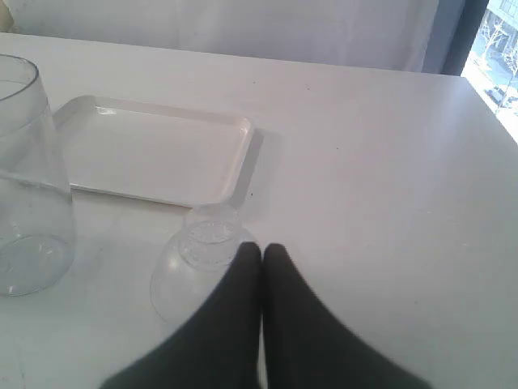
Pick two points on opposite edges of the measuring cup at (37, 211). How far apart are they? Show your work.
Actual size ~ 16.0 cm
Endpoints: (37, 69), (37, 290)
Size in pixels = 290 - 69 = 221 px
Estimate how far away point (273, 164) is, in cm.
45.5
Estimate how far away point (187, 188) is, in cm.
40.9
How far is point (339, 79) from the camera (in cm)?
66.1
